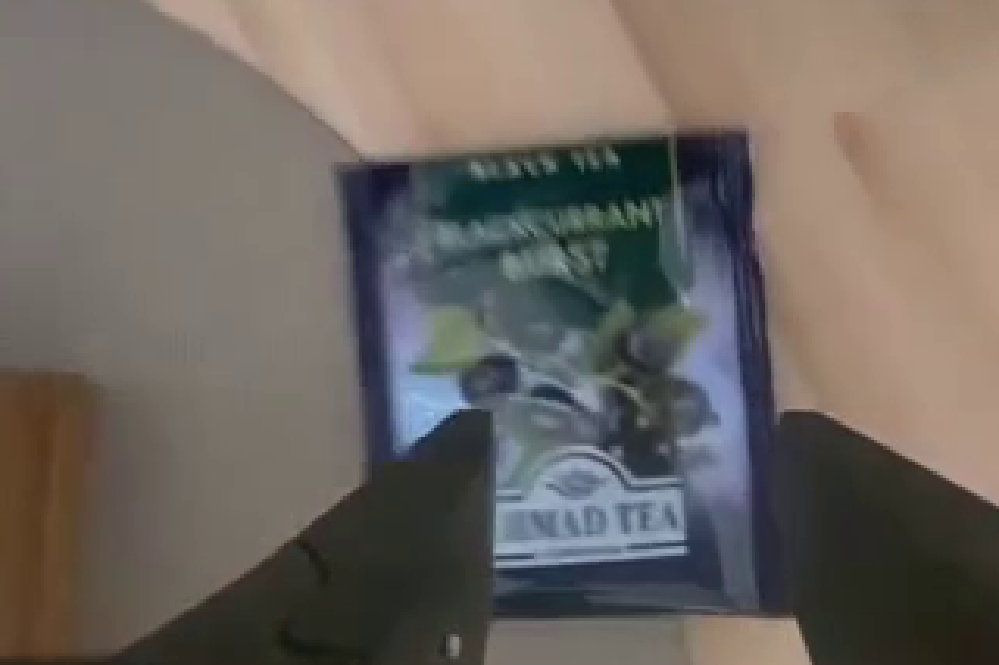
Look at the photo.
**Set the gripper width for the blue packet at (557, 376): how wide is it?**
Approximately 6.4 centimeters.

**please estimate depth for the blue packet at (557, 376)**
Close to 16.0 centimeters.

